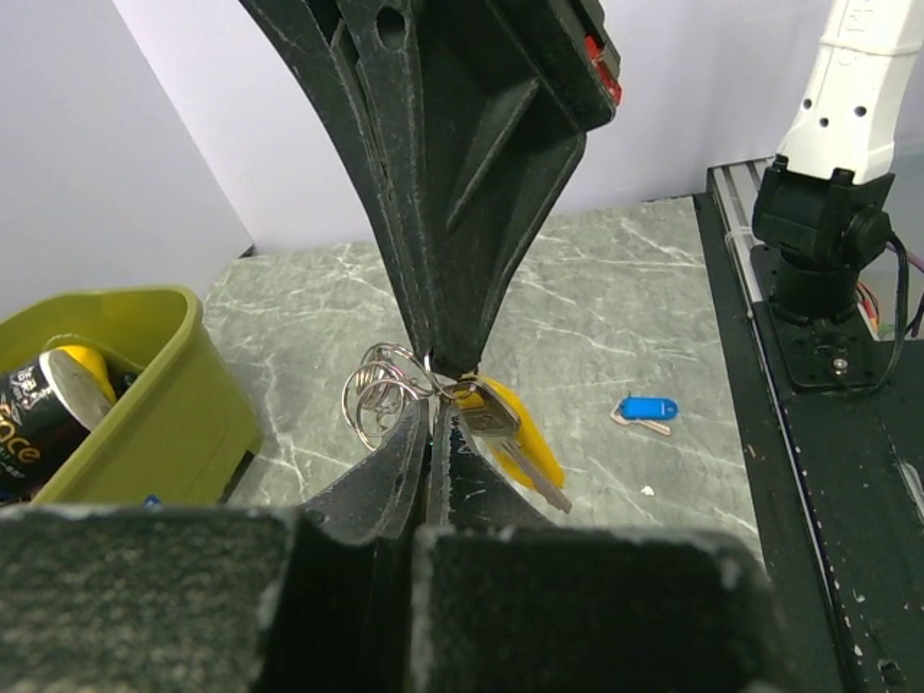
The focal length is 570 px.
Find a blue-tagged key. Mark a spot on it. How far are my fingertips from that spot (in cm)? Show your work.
Where the fingertips would meet: pixel (437, 417), depth ≈ 14.9 cm
Blue-tagged key: pixel (633, 407), depth ≈ 48.8 cm
Ahead = object depth - fingertip depth = 48.8 - 14.9 = 33.9 cm
Right of the fingertips ≈ 15.5 cm
Down from the fingertips ≈ 3.2 cm
Total distance = sqrt(ahead^2 + right^2 + down^2) = sqrt(33.9^2 + 15.5^2 + 3.2^2) = 37.4 cm
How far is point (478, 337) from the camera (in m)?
0.14
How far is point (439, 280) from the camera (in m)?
0.14
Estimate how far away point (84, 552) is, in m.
0.03
